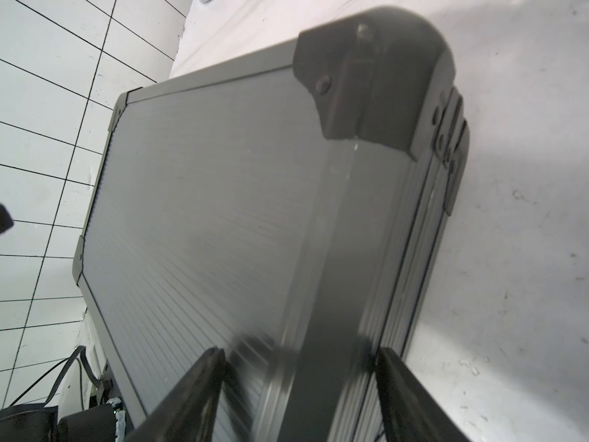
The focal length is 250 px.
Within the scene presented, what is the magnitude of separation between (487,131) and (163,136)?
0.678 feet

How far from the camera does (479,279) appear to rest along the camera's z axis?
0.126m

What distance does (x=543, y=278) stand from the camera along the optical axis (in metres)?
0.111

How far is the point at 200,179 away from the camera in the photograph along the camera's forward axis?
0.133 meters

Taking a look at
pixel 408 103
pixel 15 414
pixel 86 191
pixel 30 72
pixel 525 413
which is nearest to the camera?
pixel 408 103

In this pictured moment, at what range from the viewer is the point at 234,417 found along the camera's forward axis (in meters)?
0.089

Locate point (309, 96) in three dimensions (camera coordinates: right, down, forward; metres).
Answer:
(0.006, -0.043, 0.091)

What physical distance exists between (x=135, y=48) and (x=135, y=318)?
1.709 feet

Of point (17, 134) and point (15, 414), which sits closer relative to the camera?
point (15, 414)

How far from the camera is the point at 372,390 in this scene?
9.0cm

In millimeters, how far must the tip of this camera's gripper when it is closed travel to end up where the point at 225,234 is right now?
59

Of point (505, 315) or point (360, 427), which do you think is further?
point (505, 315)

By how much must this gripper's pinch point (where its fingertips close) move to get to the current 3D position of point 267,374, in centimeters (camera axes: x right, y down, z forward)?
(-1.2, -0.5, -1.5)

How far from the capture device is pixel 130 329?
0.160 meters

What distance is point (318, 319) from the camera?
0.240ft

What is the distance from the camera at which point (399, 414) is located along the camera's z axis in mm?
76

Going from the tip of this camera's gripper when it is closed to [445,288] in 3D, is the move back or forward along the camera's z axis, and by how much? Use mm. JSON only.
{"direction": "forward", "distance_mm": 40}

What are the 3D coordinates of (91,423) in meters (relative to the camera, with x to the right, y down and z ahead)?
(-0.243, 0.226, 0.303)

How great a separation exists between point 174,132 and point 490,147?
193mm

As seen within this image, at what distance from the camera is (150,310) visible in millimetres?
147

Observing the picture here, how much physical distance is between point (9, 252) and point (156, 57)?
1.391ft

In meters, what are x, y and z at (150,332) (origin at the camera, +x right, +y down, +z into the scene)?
(-0.082, 0.059, 0.144)

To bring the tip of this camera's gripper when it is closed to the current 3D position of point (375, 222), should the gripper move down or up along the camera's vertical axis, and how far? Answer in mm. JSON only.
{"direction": "up", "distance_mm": 50}

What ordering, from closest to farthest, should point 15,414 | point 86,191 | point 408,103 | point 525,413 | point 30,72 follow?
1. point 408,103
2. point 525,413
3. point 15,414
4. point 30,72
5. point 86,191

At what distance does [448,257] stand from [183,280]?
144 millimetres

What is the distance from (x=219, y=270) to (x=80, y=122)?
0.538m

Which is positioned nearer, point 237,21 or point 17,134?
point 237,21
